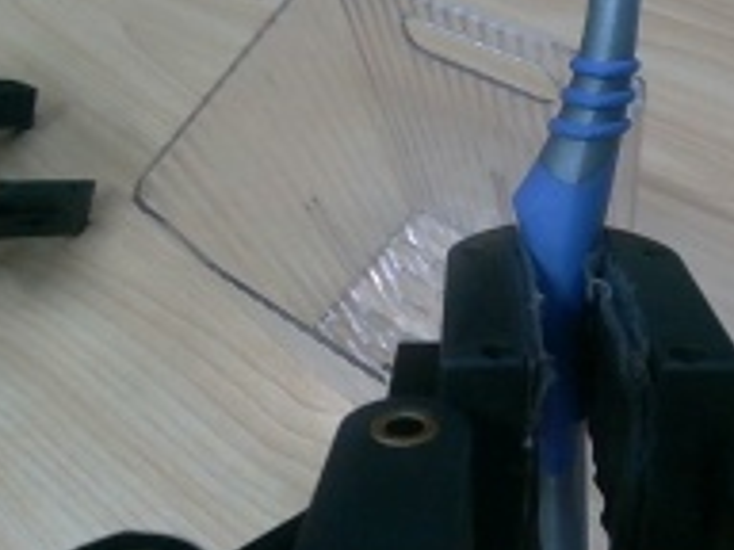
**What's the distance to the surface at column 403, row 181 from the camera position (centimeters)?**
About 31 cm.

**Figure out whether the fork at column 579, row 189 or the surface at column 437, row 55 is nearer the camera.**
The fork at column 579, row 189.

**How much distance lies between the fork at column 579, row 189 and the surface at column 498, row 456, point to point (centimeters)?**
About 3 cm.

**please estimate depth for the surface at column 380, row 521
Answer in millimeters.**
About 62 mm.

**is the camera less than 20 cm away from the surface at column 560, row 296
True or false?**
True.

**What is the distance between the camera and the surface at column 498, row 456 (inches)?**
About 3 in.

